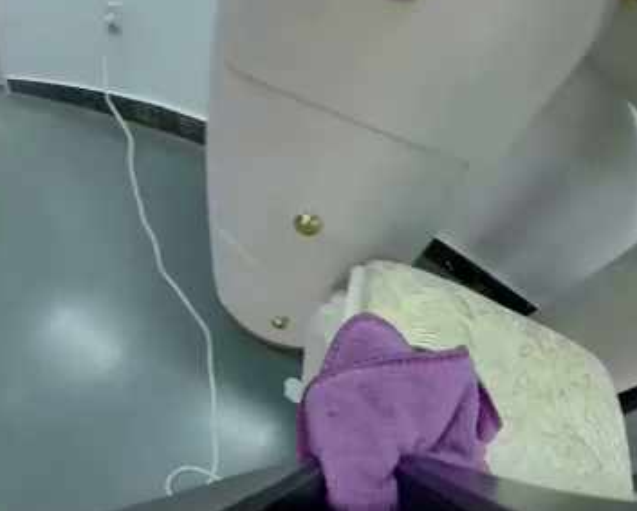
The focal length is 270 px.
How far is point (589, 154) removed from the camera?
500mm

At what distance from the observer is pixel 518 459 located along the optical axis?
0.110 m

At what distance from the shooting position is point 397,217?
0.293 metres

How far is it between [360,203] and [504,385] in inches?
8.15

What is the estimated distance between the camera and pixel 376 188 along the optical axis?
0.261 meters

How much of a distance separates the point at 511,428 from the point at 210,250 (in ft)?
2.356

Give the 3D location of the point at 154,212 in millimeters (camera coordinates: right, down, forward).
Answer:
(-463, -138, 751)

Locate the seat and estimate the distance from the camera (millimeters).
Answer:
(544, 394), 148 millimeters

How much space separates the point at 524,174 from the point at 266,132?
700 millimetres

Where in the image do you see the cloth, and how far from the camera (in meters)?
(388, 398), 0.086 meters

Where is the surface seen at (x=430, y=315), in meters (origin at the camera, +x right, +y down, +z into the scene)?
(0.076, 0.039, 0.172)

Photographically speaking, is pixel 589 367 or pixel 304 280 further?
pixel 304 280

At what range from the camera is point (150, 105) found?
3.132 ft

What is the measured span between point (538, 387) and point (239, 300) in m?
0.466

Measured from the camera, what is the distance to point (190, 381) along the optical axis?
1.579ft

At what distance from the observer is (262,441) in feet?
1.423

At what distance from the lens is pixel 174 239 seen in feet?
2.308

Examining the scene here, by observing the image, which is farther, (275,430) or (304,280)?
(275,430)

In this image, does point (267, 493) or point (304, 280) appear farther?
point (304, 280)
